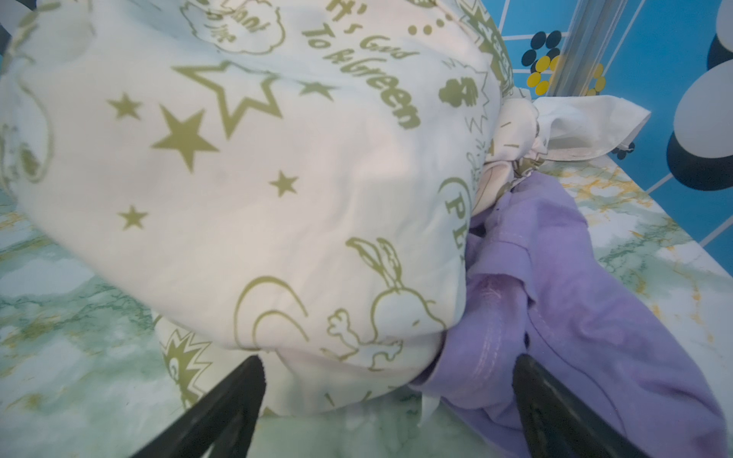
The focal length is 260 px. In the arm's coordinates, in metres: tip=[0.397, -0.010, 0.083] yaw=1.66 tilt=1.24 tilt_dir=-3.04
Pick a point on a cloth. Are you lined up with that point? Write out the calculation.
Cloth: pixel (546, 299)
Where the gripper would land, going straight down: (383, 367)
Gap right in the picture ≈ 0.085 m
Gap up in the picture ≈ 0.037 m
Picture right, in the arm's axes = (cos(yaw), sin(yaw)) = (cos(1.66), sin(1.66)) = (-0.089, 0.996)
Picture up, in the arm's axes = (-sin(yaw), cos(yaw)) = (-0.996, -0.089)
Move = gap right · picture right + gap up · picture up = 0.085 · (-0.089, 0.996) + 0.037 · (-0.996, -0.089) = (-0.044, 0.081) m
New position = tip + move = (0.397, -0.010) + (-0.044, 0.081) = (0.353, 0.071) m
Distance to move = √((-0.044)² + 0.081²) = 0.092 m
Lined up (within 0.02 m)? 0.092 ≥ 0.02, so no
